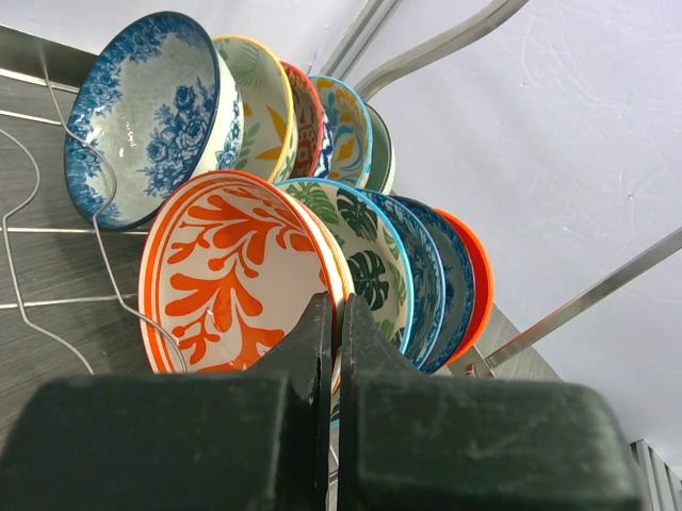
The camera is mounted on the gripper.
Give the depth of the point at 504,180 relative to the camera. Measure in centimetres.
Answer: 60.1 centimetres
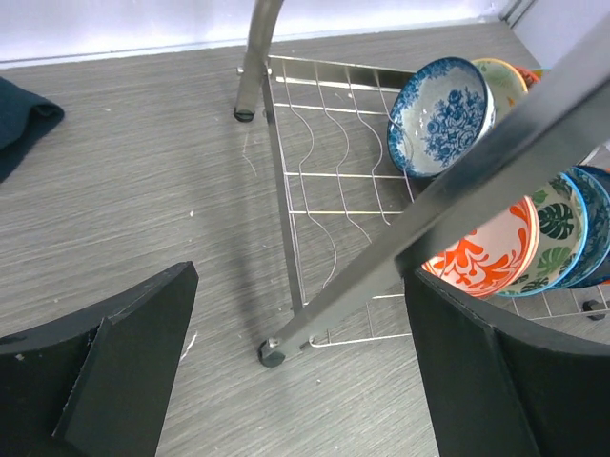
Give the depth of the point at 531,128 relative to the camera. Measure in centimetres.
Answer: 7.0 centimetres
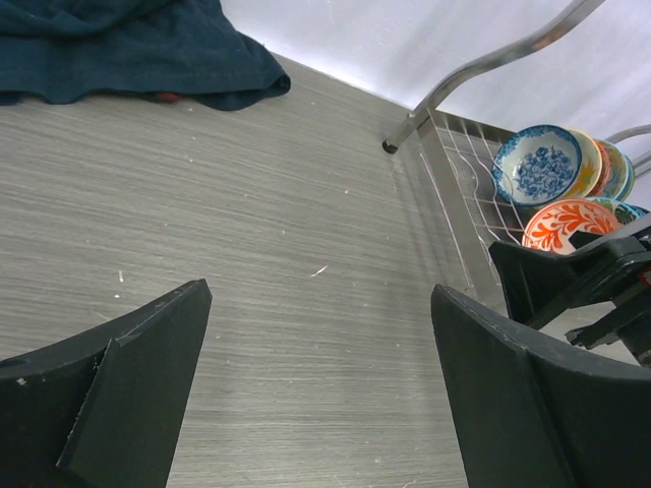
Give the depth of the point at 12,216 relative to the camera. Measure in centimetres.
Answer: 31.1 centimetres
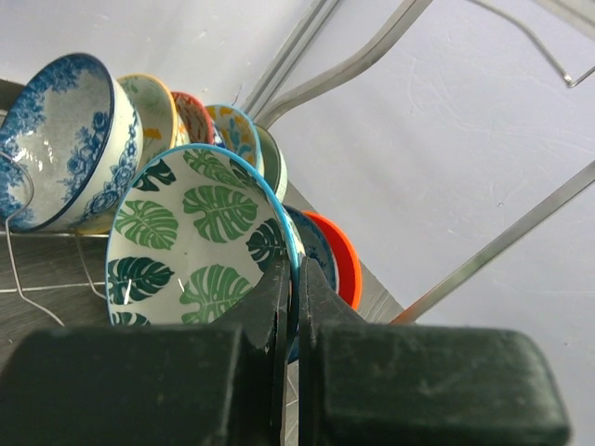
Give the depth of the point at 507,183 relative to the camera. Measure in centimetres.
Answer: 54.6 centimetres
